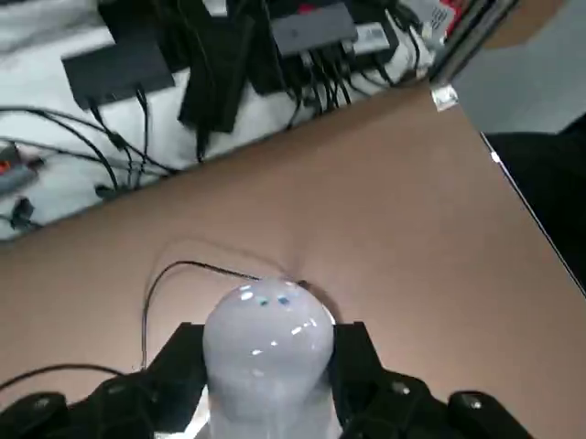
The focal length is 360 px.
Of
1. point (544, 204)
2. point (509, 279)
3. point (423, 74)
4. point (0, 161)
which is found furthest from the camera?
point (544, 204)

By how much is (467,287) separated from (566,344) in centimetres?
18.1

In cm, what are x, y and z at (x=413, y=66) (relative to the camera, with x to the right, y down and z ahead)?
(22.0, -29.4, 65.8)

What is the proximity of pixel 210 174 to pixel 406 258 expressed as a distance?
0.338 metres

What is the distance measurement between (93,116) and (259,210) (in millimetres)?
304

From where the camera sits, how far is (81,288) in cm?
48.9

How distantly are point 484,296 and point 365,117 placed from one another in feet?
1.170

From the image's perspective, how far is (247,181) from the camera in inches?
22.09

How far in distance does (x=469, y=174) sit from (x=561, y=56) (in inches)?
61.23

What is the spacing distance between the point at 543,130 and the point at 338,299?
150.2cm

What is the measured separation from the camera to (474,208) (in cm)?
59.9

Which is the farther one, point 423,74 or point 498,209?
point 423,74

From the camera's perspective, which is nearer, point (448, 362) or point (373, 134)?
point (448, 362)

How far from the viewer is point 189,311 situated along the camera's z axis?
49.9cm

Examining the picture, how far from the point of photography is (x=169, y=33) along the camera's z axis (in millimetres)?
557

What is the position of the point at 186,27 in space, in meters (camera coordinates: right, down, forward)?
(-0.164, -0.294, 0.527)

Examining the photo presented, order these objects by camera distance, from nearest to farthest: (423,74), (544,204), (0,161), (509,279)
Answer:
(0,161) < (509,279) < (423,74) < (544,204)

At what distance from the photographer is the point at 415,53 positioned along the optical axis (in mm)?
677

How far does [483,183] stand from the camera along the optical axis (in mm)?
615

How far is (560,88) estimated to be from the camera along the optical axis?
1.592 meters

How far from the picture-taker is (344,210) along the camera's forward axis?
56.8 cm

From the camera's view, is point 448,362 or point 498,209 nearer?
point 448,362

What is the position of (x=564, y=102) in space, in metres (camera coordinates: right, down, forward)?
(1.203, -0.540, 1.572)
